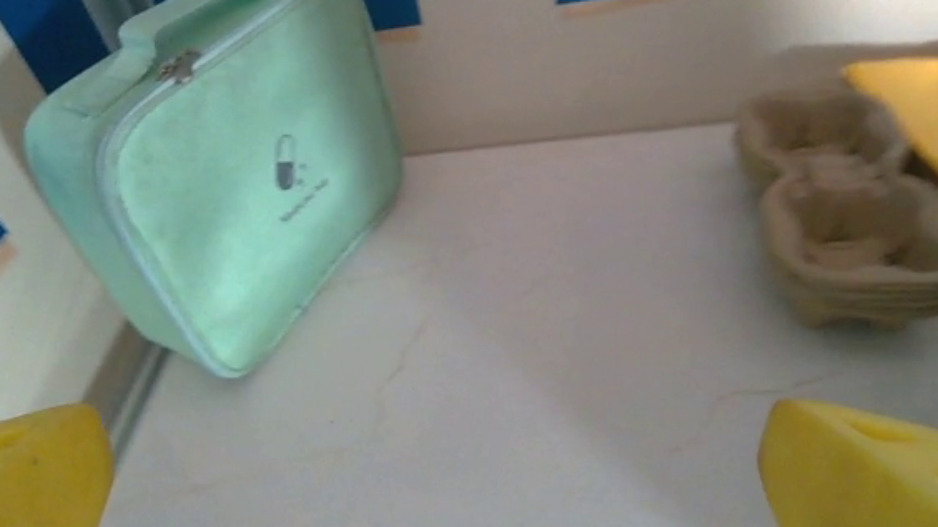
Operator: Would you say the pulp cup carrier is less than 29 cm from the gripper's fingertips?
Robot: No
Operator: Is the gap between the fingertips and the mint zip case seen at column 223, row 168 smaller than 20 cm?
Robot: No
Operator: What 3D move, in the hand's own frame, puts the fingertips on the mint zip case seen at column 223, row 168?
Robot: Left: 13.2 cm, down: 9.6 cm and forward: 31.7 cm
